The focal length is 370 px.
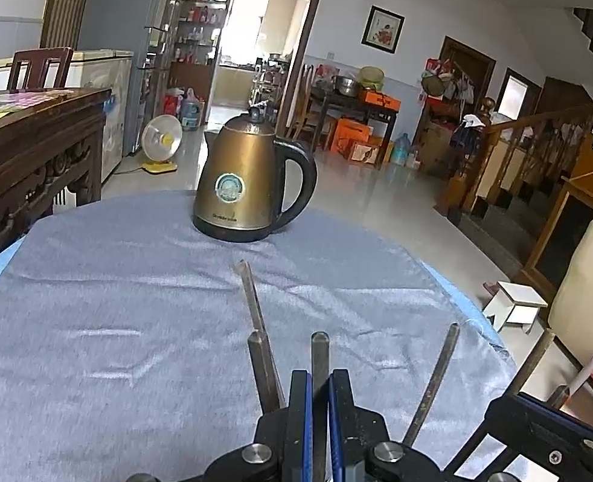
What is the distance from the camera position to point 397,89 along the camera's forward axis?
452.9cm

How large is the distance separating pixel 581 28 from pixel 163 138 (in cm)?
498.7

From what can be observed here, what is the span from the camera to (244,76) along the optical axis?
14.931ft

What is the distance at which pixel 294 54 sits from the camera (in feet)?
13.853

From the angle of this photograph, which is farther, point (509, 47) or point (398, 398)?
point (509, 47)

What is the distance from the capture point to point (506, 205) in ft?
9.974

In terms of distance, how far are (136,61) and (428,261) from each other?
258.3 cm

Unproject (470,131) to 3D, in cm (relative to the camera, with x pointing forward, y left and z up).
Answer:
(284.4, -146.7, 97.9)

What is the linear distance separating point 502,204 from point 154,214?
325.5cm

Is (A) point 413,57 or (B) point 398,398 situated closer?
(B) point 398,398

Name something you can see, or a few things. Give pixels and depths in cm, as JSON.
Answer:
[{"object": "metal handle", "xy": [319, 354], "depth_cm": 12.3}]

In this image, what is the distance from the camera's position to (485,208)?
3.058 meters

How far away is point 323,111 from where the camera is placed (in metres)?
4.058

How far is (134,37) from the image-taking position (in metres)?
2.351

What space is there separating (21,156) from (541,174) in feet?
12.666

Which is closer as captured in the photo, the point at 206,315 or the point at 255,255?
the point at 206,315

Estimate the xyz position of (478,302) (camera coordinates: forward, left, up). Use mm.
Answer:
(1906, -1035, -333)

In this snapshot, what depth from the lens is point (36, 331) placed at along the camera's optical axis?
1.157 feet
